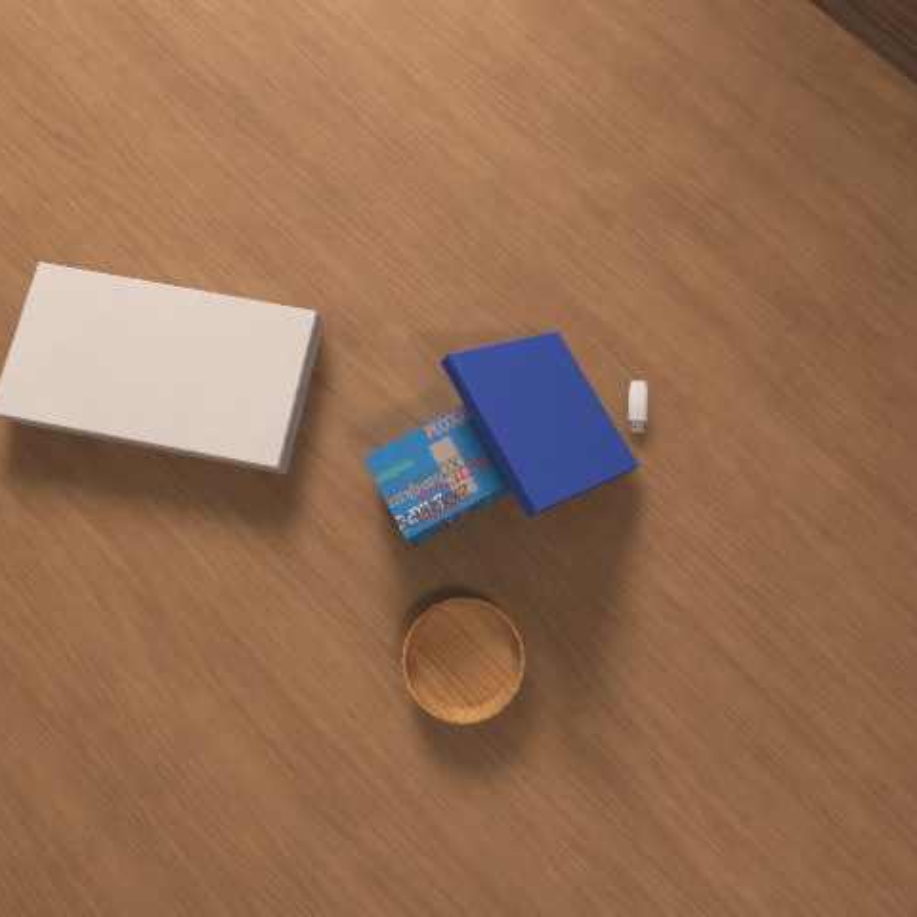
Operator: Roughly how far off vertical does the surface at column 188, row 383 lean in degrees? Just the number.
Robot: 90
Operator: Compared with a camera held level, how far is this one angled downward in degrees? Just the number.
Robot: 78
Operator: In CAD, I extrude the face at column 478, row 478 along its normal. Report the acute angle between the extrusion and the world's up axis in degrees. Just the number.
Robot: 0
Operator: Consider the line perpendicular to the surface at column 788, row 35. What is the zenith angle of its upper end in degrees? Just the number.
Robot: 0
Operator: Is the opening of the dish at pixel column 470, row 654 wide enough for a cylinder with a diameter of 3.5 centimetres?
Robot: yes
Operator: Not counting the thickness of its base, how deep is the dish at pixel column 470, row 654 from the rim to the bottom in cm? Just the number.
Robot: 1.2
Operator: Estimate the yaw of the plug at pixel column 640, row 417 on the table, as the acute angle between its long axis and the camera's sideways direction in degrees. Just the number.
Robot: 86
